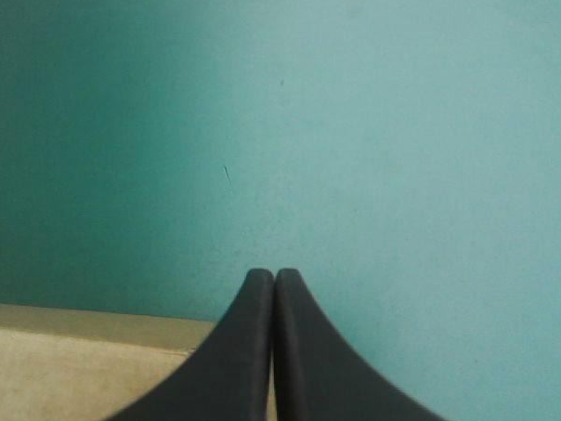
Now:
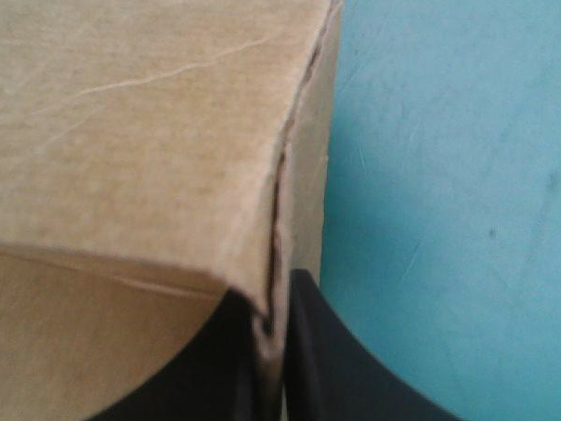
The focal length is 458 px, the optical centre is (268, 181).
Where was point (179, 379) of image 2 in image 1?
on the gripper
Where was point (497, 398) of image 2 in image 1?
out of view
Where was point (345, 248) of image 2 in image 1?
out of view
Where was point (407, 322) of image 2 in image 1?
out of view
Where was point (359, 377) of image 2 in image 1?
on the gripper
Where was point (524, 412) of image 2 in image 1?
out of view
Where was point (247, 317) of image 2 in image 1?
on the gripper
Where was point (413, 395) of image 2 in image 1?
on the gripper
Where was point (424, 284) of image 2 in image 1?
out of view
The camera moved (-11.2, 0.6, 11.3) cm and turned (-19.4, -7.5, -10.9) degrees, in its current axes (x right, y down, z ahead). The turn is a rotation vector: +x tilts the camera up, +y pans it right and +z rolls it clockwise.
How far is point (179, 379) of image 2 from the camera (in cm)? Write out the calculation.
Match in image 1: it moves with the camera, so can't triangulate
Estimated depth ~ 7.0 cm
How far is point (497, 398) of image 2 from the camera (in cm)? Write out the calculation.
Match in image 1: out of view, so can't triangulate
Estimated depth ~ 23.3 cm
